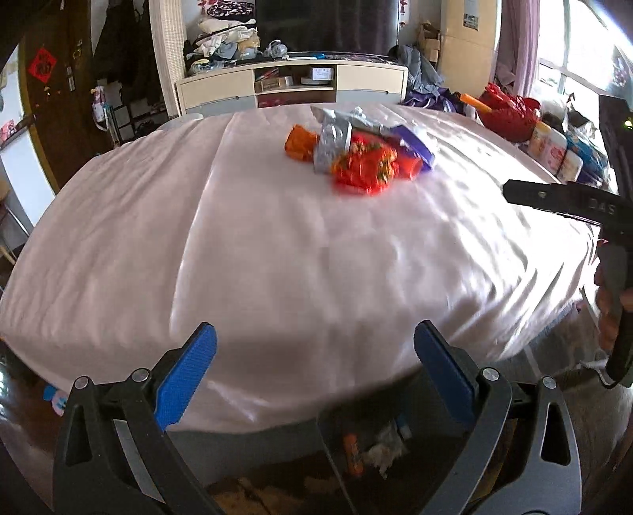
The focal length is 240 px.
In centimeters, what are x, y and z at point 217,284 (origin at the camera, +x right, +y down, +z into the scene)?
(-6.8, 2.0, 15.5)

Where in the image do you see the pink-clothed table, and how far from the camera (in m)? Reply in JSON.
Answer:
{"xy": [277, 245], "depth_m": 0.179}

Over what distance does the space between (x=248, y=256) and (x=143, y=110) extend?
2.025 m

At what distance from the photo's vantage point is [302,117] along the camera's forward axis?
39.4 cm

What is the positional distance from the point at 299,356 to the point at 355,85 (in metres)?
1.578

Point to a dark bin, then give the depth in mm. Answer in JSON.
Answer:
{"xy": [396, 447], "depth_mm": 320}

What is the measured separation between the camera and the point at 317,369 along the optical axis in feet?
0.433

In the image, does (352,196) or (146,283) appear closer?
(146,283)

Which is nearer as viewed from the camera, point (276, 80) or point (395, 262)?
point (395, 262)

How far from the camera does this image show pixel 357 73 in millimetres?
1174

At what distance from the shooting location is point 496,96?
40.1 centimetres

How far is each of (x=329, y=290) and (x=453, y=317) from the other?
9.1cm

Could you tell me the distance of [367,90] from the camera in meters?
1.261

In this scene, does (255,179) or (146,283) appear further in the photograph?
(255,179)

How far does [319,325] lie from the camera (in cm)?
14.0

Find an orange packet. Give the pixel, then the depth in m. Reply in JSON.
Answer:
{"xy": [302, 144], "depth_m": 0.262}

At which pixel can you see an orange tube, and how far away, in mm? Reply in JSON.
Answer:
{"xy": [353, 459], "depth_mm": 313}

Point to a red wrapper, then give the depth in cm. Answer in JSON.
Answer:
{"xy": [366, 166], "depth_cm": 21.2}

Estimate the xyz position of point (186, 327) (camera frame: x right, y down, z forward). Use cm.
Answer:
(-8.2, 4.5, 13.2)

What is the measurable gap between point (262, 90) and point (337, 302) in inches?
60.55

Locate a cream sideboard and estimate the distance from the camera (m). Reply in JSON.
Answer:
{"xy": [292, 85], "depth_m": 1.283}

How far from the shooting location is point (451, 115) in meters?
0.500

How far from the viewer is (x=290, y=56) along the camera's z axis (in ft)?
3.972
